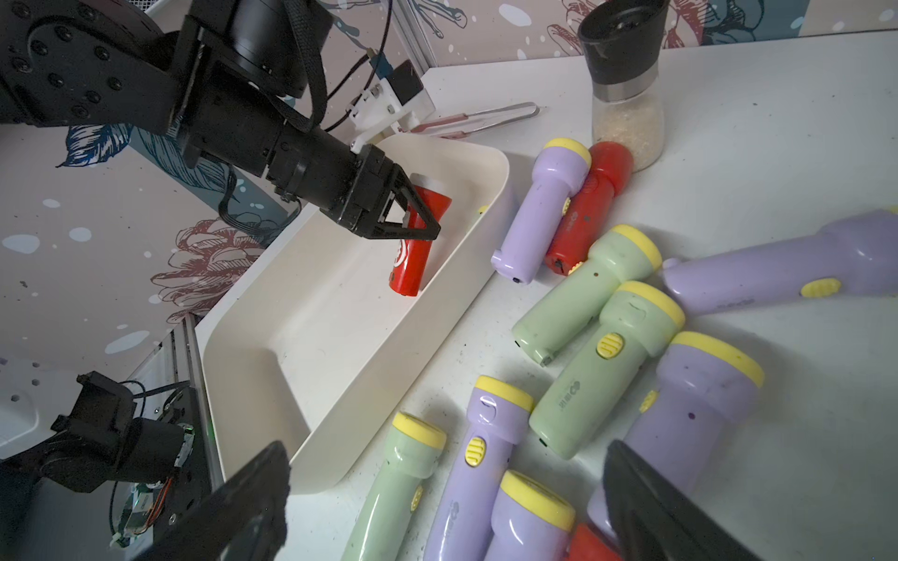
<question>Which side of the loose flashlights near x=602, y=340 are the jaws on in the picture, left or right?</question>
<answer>Left</answer>
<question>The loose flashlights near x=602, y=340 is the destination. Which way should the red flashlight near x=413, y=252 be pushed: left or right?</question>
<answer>Right</answer>
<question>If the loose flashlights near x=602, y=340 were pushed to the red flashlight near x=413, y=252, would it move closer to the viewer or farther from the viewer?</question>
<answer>Farther</answer>
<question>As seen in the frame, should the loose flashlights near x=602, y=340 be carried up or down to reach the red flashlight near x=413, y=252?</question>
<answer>Up</answer>
